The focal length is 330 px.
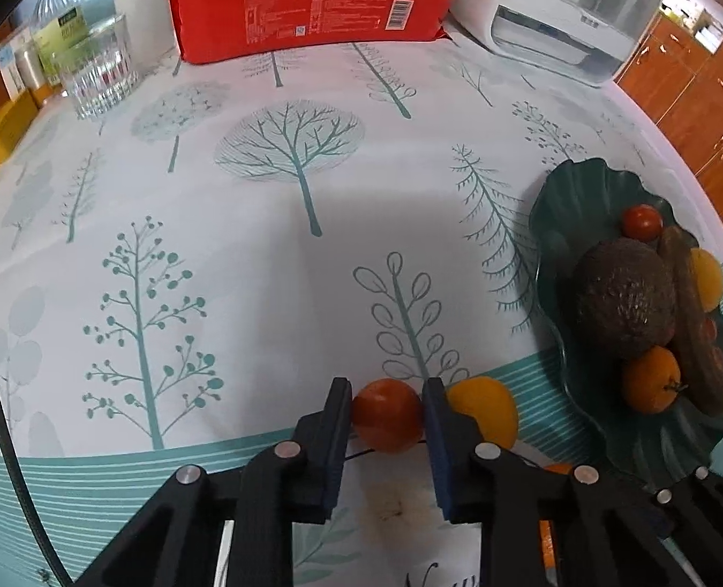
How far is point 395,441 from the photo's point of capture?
0.363 feet

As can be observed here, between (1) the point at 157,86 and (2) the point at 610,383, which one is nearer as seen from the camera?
(2) the point at 610,383

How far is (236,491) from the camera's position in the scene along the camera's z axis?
6.7cm

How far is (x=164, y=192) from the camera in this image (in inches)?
6.68

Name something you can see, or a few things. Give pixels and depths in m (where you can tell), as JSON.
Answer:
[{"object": "glass", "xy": [97, 72]}, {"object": "tablecloth", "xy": [277, 264], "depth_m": 0.157}, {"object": "yellow fruit", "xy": [486, 414], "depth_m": 0.110}, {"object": "small red tomato", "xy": [386, 422], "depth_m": 0.109}]

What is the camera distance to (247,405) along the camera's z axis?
12.9 centimetres

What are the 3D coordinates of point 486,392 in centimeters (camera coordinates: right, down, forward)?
(4.7, 3.8, 11.5)

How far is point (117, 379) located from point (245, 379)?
70 millimetres

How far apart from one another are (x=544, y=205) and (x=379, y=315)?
0.11m

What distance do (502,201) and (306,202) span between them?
0.399 ft

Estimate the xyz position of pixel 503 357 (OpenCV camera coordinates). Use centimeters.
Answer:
(6.9, 3.1, 14.9)

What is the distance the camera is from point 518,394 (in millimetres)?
142

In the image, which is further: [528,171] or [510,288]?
[528,171]

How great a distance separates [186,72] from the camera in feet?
0.76

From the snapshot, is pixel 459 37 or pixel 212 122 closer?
pixel 212 122

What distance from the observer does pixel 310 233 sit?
0.545 feet

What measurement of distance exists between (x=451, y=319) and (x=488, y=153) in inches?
5.35

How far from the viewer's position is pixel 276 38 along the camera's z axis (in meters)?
0.23
